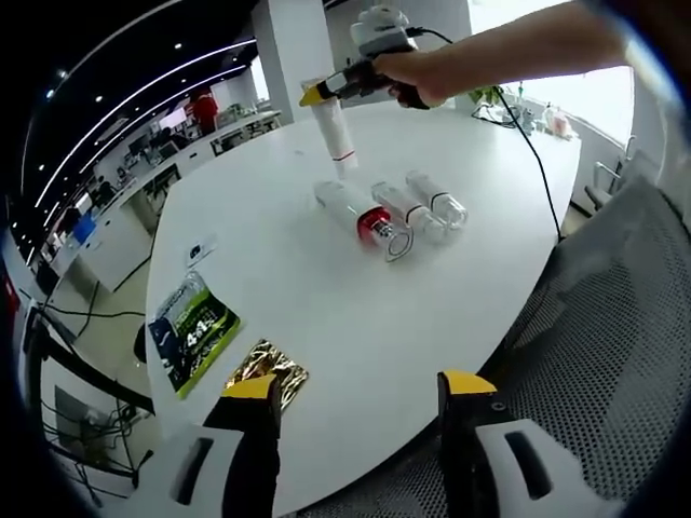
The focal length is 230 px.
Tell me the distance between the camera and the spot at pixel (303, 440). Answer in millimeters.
135 mm

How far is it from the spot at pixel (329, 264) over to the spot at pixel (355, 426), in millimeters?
165 mm

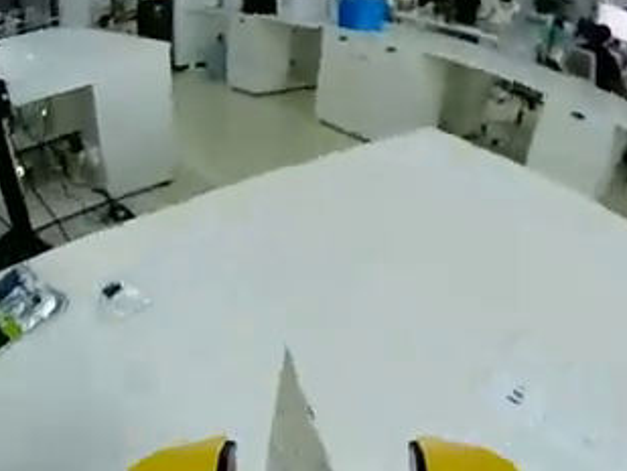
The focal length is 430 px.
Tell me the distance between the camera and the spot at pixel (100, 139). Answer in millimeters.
1753 mm

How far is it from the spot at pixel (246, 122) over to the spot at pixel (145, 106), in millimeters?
1223 mm

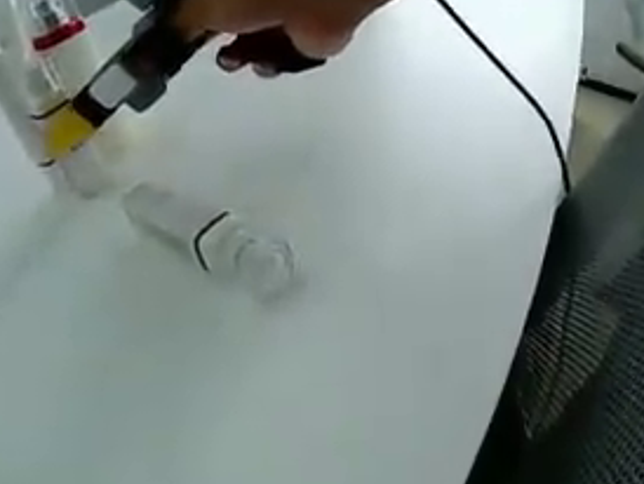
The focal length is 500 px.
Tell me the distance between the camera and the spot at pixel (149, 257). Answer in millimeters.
287 mm

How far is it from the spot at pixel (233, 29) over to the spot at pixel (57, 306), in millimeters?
191 mm

